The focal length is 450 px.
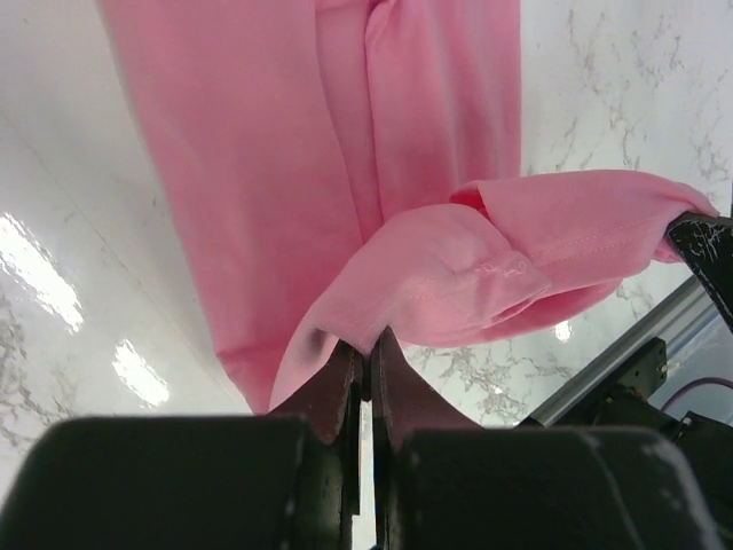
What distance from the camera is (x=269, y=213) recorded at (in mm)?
240

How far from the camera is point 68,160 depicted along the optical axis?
19.2cm

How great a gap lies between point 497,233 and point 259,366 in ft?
0.512

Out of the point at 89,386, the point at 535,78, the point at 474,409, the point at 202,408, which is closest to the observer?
the point at 89,386

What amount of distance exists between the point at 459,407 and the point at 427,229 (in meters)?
0.246

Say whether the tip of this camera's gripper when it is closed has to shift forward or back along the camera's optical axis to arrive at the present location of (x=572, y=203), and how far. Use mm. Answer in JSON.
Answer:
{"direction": "forward", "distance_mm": 39}

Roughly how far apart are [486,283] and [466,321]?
16 millimetres

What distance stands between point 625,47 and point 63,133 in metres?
0.364

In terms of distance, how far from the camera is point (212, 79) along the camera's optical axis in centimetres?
20.8

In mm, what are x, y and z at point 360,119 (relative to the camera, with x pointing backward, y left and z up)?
(-248, 7, 87)

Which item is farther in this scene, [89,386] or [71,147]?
[89,386]

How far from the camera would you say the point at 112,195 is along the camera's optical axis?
0.204 m

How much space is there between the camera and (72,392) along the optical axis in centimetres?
22.3

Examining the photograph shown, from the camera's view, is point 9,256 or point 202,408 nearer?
point 9,256

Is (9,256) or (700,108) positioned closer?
(9,256)

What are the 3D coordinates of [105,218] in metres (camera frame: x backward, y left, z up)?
(-0.206, 0.124, 0.027)

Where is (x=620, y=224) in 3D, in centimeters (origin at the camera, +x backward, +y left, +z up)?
(-18.8, -10.4, 2.2)

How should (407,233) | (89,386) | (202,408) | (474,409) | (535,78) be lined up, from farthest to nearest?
(474,409) → (535,78) → (202,408) → (89,386) → (407,233)

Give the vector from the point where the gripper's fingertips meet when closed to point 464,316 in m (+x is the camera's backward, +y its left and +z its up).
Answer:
(-0.018, -0.036, 0.004)

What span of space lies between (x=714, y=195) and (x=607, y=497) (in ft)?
1.790

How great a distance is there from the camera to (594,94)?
1.077ft

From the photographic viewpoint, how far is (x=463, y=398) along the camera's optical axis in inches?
14.48

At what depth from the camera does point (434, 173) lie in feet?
0.905

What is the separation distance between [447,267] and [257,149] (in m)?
0.127

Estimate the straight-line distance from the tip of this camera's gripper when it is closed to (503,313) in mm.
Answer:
66

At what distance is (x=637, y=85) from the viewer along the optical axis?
1.135ft

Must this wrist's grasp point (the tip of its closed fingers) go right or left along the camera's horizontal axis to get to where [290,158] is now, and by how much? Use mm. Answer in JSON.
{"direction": "left", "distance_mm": 42}
